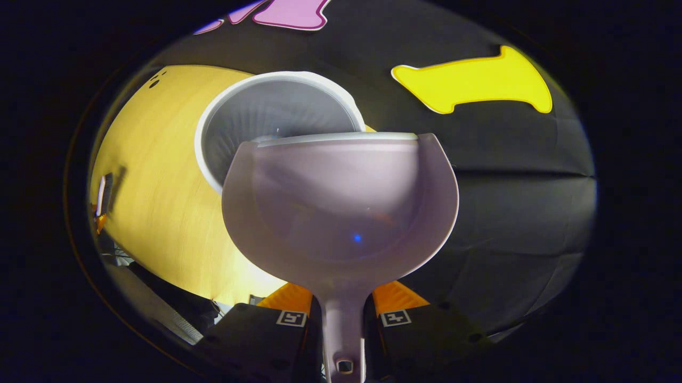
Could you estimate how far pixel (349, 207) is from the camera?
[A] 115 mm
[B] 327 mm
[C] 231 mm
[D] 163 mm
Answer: D
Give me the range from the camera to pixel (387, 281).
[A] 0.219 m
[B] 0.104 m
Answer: B
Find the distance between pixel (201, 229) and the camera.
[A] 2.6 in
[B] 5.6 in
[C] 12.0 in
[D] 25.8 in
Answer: C
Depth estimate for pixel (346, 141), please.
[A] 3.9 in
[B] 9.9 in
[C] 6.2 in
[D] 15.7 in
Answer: C
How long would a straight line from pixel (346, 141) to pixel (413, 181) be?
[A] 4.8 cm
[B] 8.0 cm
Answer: B
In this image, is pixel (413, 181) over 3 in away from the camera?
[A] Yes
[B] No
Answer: A
